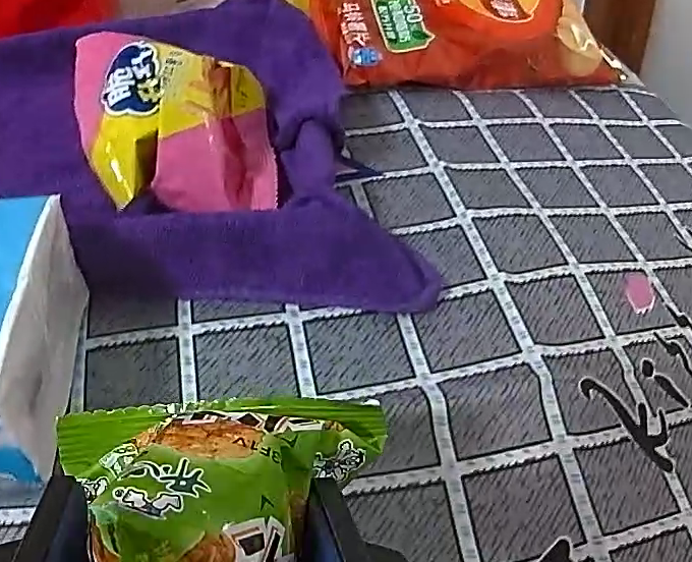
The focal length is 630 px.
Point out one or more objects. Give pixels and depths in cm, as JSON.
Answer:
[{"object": "yellow-and-pink bag", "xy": [169, 119], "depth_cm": 24.7}]

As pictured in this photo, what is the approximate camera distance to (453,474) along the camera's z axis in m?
0.198

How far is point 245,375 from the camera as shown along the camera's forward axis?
22.2 centimetres

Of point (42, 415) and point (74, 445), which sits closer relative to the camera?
point (74, 445)

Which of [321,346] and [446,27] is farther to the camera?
[446,27]

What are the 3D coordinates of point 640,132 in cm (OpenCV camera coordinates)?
(18.8, -9.3, 35.5)

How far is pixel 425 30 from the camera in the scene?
0.345 m

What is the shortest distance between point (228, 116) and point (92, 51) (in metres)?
0.077

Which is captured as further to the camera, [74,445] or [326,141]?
[326,141]

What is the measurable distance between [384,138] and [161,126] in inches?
4.85

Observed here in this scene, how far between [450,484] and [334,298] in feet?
0.279

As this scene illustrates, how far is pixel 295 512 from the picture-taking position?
101mm

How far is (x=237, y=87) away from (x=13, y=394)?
19.1 cm

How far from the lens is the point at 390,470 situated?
198 millimetres

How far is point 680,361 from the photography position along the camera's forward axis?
23.3cm

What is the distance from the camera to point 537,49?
1.167ft

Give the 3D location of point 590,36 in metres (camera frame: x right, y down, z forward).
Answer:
(0.165, -0.156, 0.363)

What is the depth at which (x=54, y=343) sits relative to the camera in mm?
194
